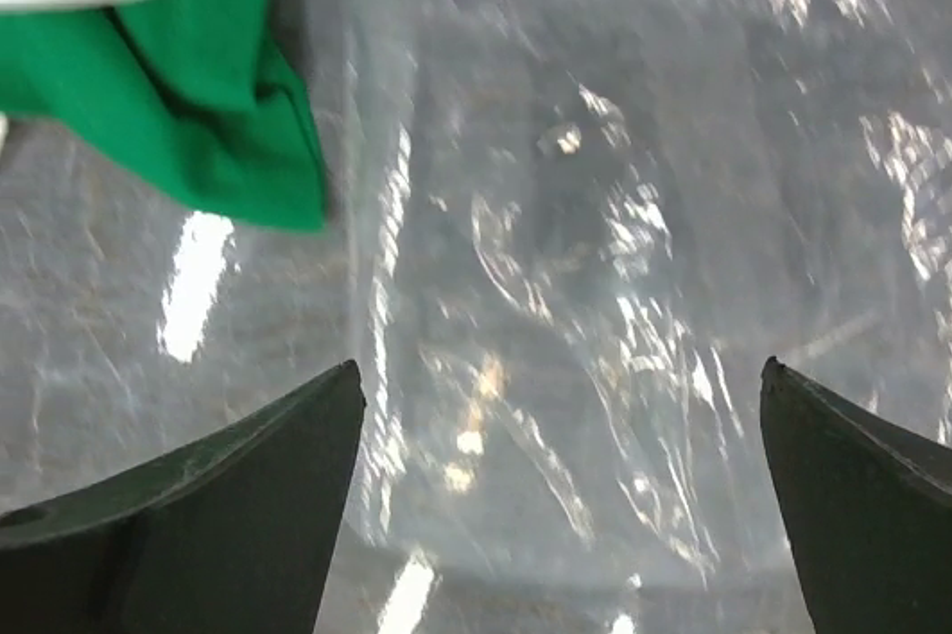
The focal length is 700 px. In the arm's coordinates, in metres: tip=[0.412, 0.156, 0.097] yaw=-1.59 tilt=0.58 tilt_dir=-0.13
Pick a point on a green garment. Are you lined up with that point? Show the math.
Green garment: at (174, 81)
Where the gripper would land: (544, 277)
Offset right in the image ≈ -0.094 m
Offset up in the image ≈ 0.062 m
Image right, in the arm's axes = (cos(yaw), sin(yaw)) = (cos(-1.59), sin(-1.59)) = (-0.019, -1.000)
Image up, in the arm's axes = (-sin(yaw), cos(yaw)) = (1.000, -0.019)
Move = offset right × image right + offset up × image up = -0.094 × (-0.019, -1.000) + 0.062 × (1.000, -0.019) = (0.064, 0.093) m
New position = tip + move = (0.412, 0.156) + (0.064, 0.093) = (0.476, 0.249) m
Length of the move = √(0.064² + 0.093²) = 0.113 m
Lined up (within 0.02 m)? 0.113 ≥ 0.02, so no
